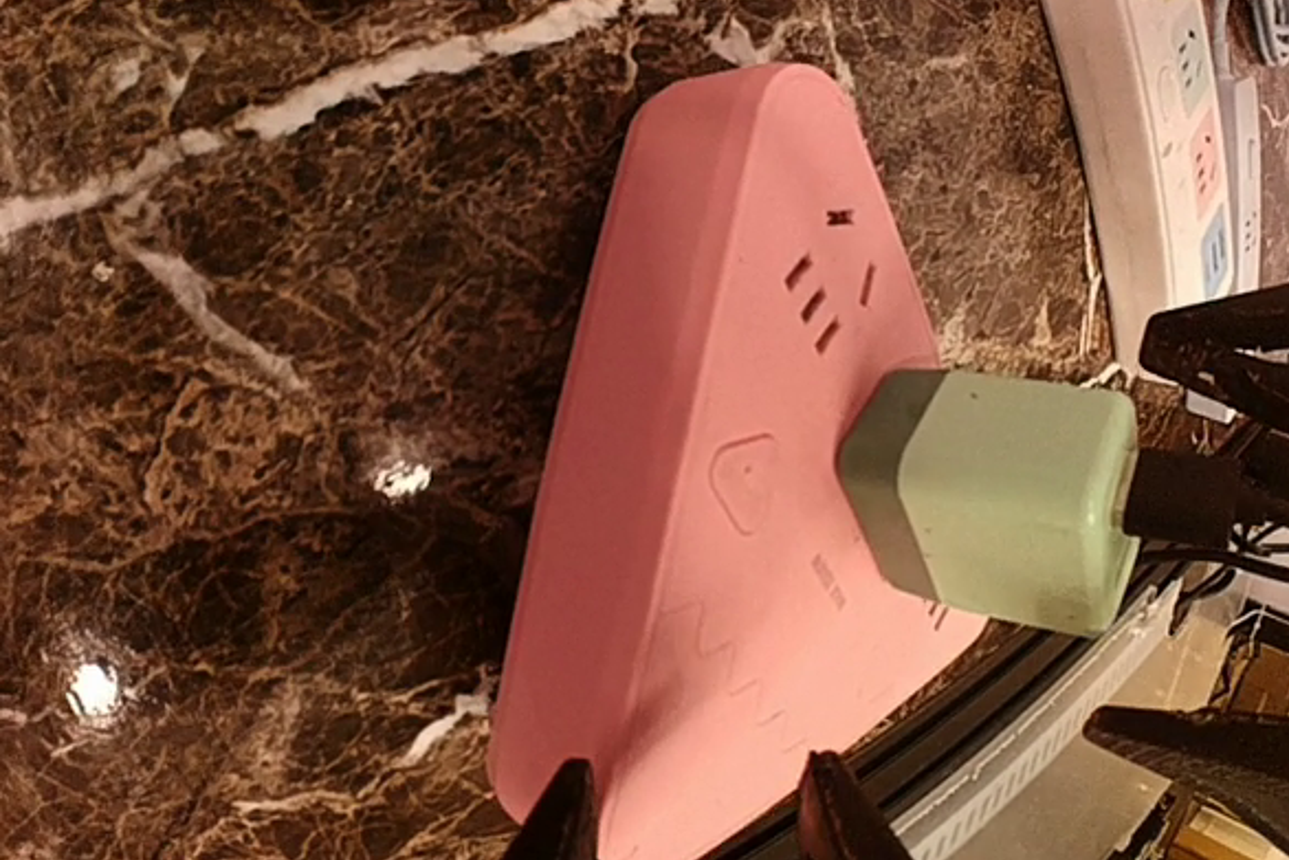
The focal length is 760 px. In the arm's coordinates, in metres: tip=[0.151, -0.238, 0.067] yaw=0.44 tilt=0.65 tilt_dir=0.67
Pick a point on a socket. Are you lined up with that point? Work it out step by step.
Socket: pixel (711, 625)
Where the gripper would land, going straight down: (663, 749)
Error right in the image ≈ 0.012 m
Error up in the image ≈ 0.015 m
Image right, in the arm's axes = (cos(yaw), sin(yaw)) = (cos(0.44), sin(0.44)) = (0.905, 0.426)
Image up, in the arm's axes = (-sin(yaw), cos(yaw)) = (-0.426, 0.905)
Move = error right · image right + error up · image up = 0.012 · (0.905, 0.426) + 0.015 · (-0.426, 0.905) = (0.004, 0.019) m
Goal = tip + move = (0.151, -0.238) + (0.004, 0.019) = (0.155, -0.219) m
Length of the move = √(0.004² + 0.019²) = 0.019 m
Lined up (within 0.02 m)? 0.019 < 0.02, so yes
